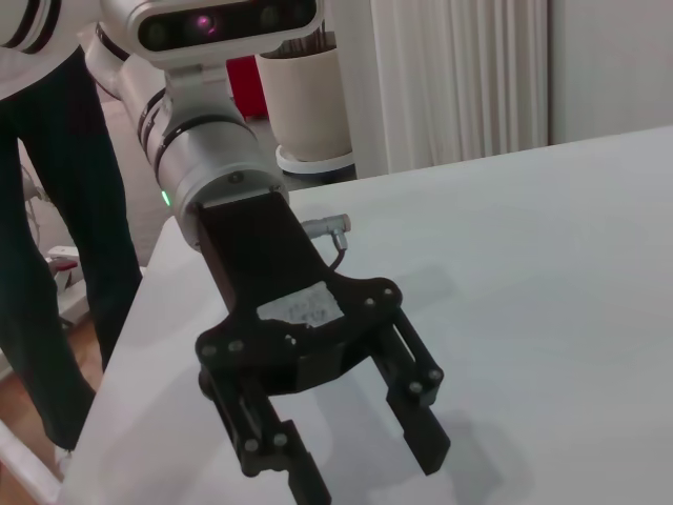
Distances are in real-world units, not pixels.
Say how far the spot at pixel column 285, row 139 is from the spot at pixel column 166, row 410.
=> 1.944 m
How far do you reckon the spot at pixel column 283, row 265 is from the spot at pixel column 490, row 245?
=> 0.251 m
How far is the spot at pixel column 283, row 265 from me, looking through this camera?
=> 0.298 m
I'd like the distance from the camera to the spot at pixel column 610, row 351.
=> 0.380 m
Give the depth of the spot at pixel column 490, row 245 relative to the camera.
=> 0.503 m
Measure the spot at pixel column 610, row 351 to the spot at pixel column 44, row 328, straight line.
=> 1.074 m
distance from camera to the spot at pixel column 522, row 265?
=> 0.472 m
